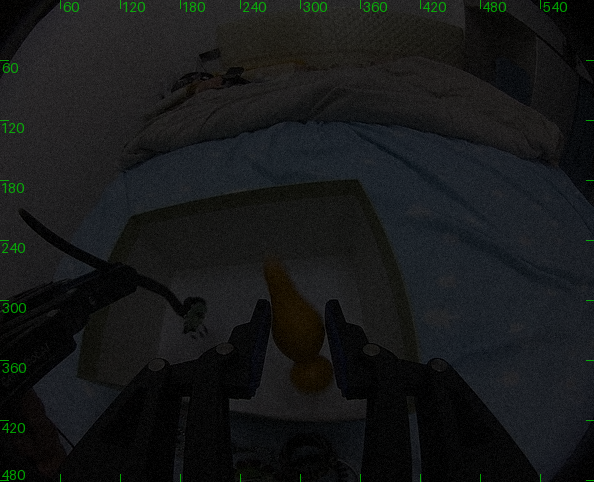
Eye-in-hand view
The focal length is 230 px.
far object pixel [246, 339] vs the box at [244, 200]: the box at [244, 200]
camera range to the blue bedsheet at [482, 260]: 229 millimetres
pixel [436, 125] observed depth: 433 millimetres
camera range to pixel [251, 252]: 259 millimetres
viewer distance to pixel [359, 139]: 444 millimetres
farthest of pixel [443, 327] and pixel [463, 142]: pixel [463, 142]
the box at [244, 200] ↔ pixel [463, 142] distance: 575 millimetres
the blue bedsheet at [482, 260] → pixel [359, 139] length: 349 millimetres
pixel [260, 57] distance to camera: 1141 millimetres
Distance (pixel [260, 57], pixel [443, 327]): 1717 millimetres
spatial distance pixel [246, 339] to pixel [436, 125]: 617 millimetres
